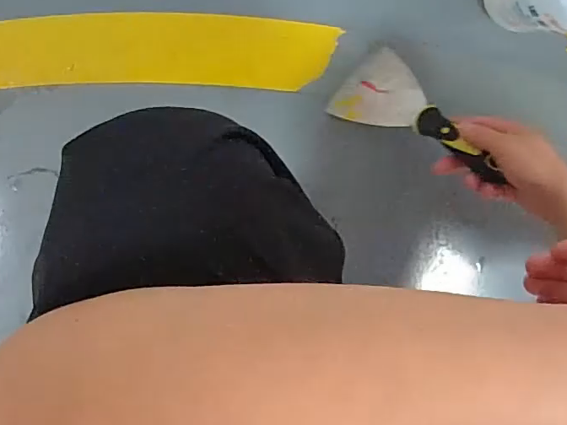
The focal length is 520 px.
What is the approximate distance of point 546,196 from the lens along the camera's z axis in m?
0.384

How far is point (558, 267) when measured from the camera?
0.268m

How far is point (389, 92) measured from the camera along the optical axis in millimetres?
510

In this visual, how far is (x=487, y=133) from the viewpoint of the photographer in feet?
1.420
